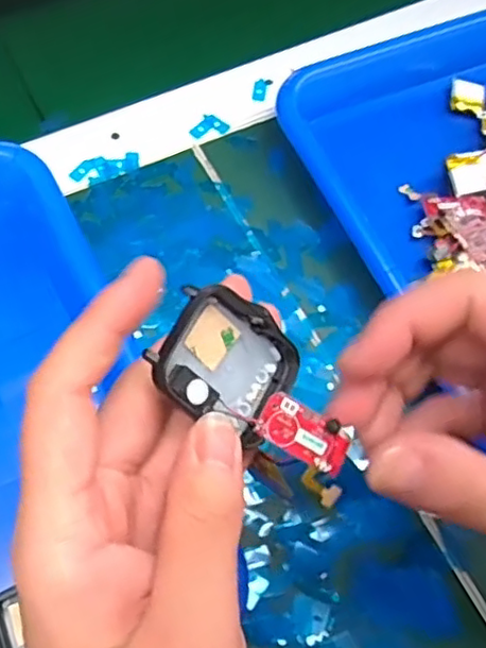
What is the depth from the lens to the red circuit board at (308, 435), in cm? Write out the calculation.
Edges: (262, 410), (347, 456)
True span across the view: about 2.9 cm
Span in the image = sqrt((347 - 262)^2 + (456 - 410)^2) = 97 px
Focal length: about 650 px
Distance from the camera = focal length * true span / span in the image = 650 * 2.9 / 97 = 19.4 cm
